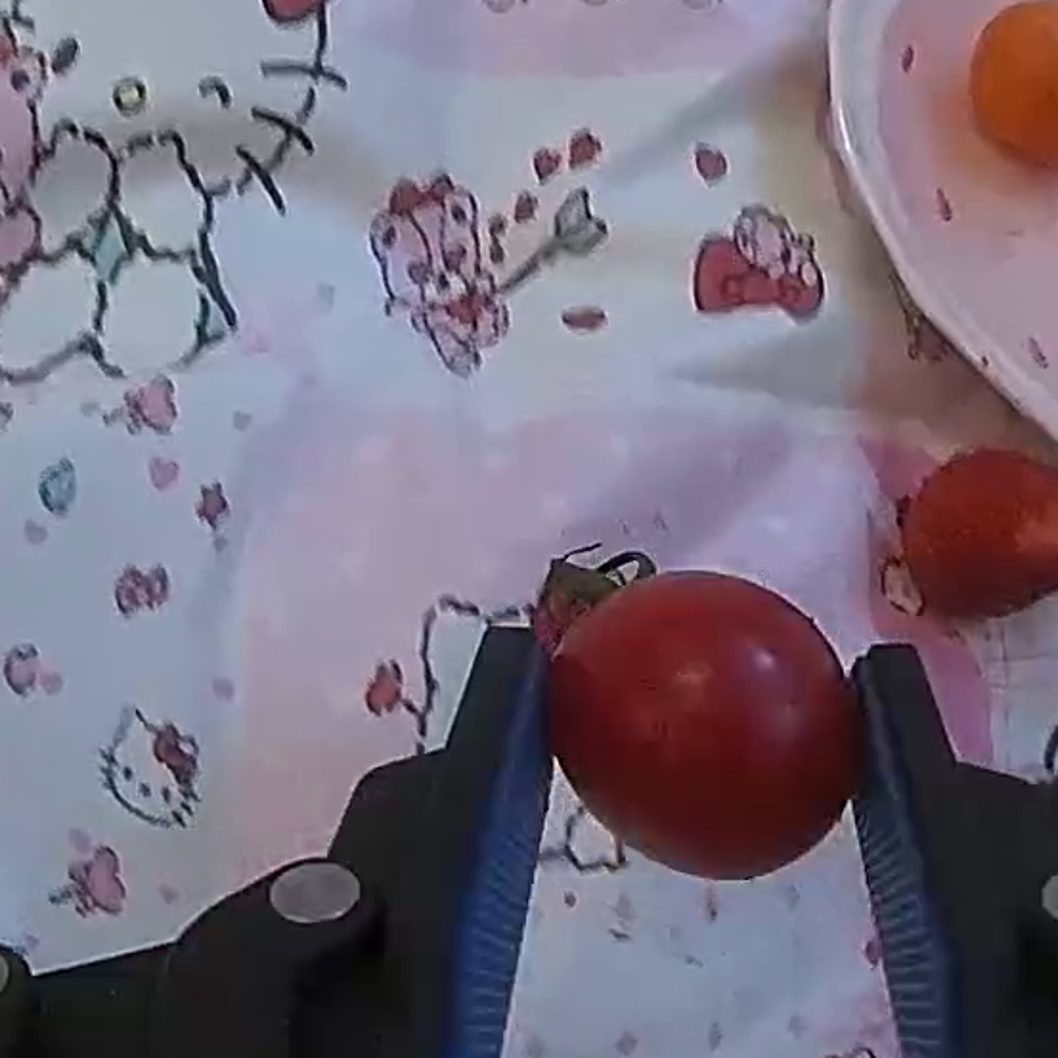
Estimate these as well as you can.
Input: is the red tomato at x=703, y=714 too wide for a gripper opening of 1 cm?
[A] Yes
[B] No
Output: [A] Yes
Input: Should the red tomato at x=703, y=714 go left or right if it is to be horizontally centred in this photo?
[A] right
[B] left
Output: [B] left
